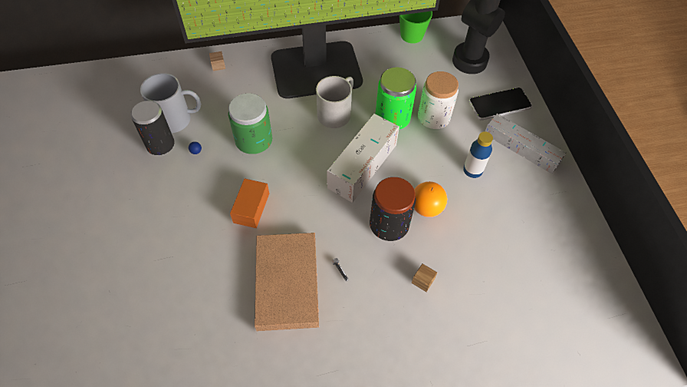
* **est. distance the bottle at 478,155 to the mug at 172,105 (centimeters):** 69.1
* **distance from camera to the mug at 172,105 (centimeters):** 121.4
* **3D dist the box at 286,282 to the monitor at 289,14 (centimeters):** 60.7
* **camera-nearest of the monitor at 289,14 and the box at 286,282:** box
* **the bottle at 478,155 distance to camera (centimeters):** 115.9
